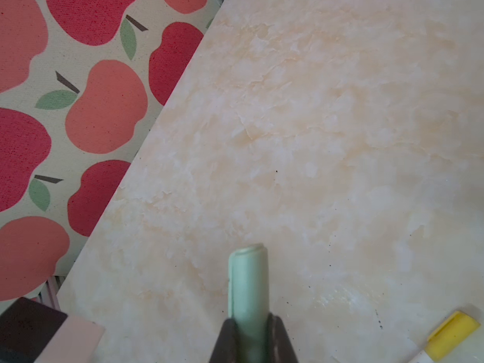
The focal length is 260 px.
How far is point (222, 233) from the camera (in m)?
0.36
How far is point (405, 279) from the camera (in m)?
0.23
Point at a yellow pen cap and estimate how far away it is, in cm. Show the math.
Location: (461, 323)
Endpoints: (427, 353), (470, 316)
Size in the image = sqrt((470 - 427)^2 + (353 - 316)^2) = 57 px
Physical size: about 4.1 cm
Depth = focal length * physical size / size in the image = 260 * 4.1 / 57 = 18.7 cm
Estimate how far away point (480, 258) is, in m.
0.21
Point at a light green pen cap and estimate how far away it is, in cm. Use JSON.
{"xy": [248, 260], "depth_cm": 8.8}
